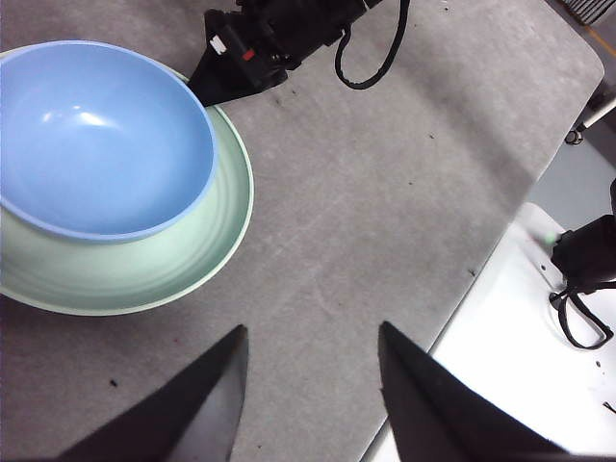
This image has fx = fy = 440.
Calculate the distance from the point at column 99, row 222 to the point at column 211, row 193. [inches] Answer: 3.1 in
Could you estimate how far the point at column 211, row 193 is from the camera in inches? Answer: 12.8 in
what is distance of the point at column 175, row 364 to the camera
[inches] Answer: 11.2 in
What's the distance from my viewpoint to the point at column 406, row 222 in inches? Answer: 16.6 in
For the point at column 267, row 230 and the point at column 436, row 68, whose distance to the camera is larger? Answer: The point at column 436, row 68
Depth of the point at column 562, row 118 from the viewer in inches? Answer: 25.1 in
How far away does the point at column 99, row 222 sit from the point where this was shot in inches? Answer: 11.1 in
